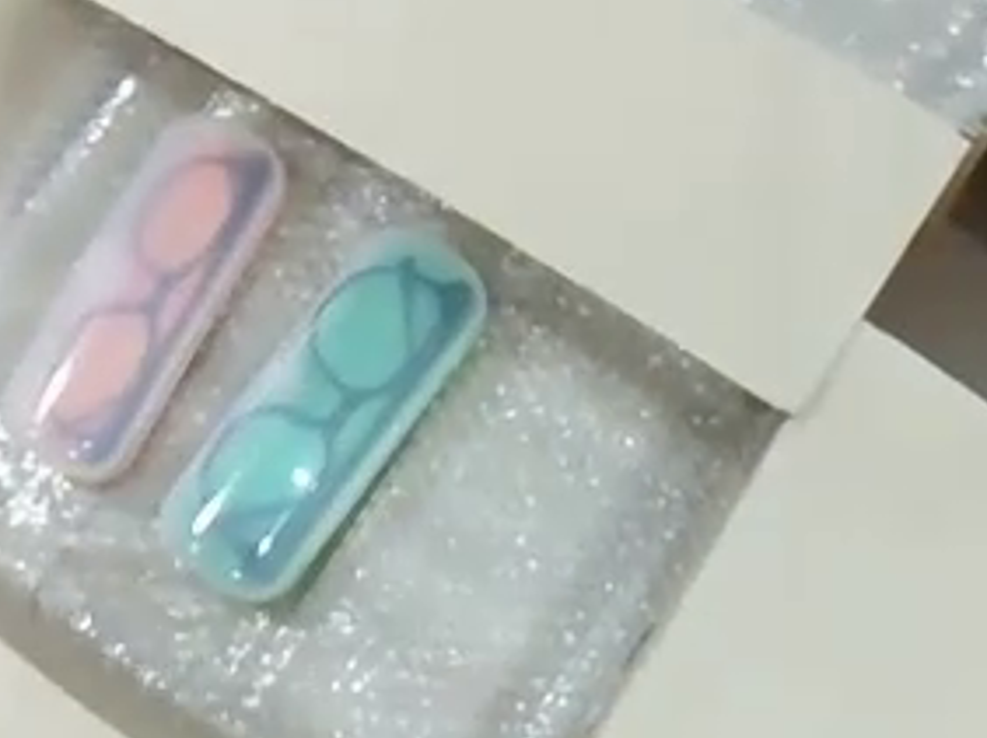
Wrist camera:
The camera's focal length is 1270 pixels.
What's the camera's distance to the mint-green case @ (x=295, y=459)?
approximately 468 millimeters
wondering how long the mint-green case @ (x=295, y=459) is
approximately 162 millimeters
